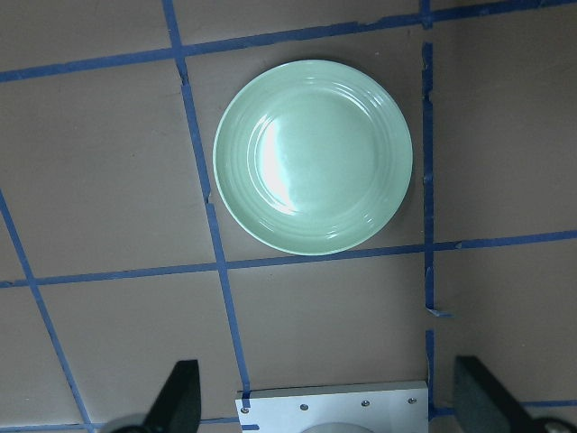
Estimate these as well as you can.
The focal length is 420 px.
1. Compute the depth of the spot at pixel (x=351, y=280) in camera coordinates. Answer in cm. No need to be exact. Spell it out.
Forty-nine centimetres.
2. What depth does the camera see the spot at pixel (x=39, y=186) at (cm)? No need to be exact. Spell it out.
Forty-seven centimetres.
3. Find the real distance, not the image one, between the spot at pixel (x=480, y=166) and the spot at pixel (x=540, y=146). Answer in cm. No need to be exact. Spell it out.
Six centimetres.
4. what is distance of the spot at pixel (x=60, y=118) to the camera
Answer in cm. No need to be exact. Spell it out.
Forty-four centimetres.
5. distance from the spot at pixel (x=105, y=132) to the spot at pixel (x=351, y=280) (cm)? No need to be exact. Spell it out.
Thirty-two centimetres.
